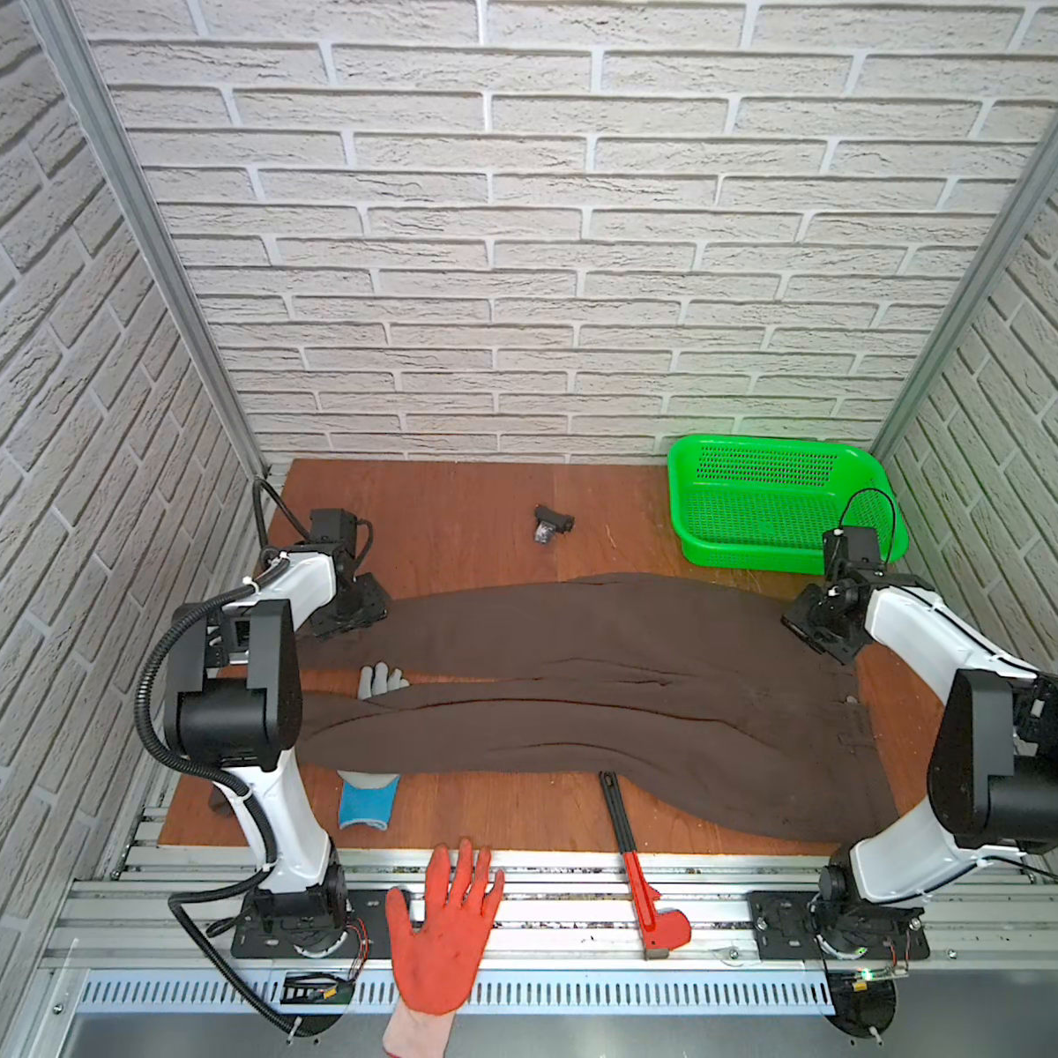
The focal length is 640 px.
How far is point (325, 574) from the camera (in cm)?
71.4
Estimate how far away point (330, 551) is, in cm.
72.7
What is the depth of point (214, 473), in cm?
112.4
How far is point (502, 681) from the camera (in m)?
0.956
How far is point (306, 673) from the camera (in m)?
0.956
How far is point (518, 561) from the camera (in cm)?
111.2
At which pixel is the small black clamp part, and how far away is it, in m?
(547, 523), 1.141 m
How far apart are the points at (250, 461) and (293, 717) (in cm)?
82.9
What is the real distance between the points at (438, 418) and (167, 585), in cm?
52.9
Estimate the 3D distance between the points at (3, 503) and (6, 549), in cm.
4.8
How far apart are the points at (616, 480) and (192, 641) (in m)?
0.865
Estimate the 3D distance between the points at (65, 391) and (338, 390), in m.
0.449
